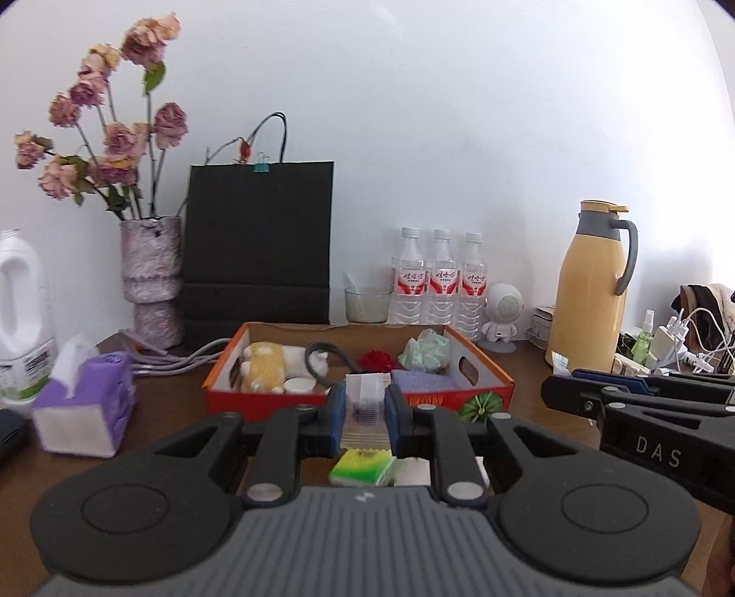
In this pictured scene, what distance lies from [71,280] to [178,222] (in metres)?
0.38

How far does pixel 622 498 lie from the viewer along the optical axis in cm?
4.6

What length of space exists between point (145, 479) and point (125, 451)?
32.9 centimetres

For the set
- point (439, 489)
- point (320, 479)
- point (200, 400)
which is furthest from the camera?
point (200, 400)

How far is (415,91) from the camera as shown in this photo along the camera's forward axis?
0.58 meters

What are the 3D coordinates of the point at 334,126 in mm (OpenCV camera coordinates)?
(-62, -343, 587)

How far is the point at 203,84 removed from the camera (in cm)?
53.1

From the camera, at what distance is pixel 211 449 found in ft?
0.24

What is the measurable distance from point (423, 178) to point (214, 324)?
46.8cm

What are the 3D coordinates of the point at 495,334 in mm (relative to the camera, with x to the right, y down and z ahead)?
(262, 55, 661)

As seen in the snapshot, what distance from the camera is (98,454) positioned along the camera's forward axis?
0.821ft

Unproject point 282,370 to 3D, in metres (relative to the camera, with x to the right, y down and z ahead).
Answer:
(-0.108, 0.082, 0.430)

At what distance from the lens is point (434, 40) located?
55.2 cm

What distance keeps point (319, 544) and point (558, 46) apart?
985 millimetres

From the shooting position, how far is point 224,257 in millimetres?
521

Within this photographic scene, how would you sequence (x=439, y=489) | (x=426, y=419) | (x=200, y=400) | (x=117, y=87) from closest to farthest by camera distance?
(x=439, y=489), (x=426, y=419), (x=200, y=400), (x=117, y=87)

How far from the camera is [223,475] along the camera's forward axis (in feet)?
0.23

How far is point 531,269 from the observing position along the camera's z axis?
27.30 inches

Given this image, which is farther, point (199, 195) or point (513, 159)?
point (513, 159)

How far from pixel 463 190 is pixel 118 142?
622 mm

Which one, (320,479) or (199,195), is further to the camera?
(199,195)

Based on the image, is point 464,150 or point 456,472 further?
point 464,150

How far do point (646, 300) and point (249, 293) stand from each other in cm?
102.2
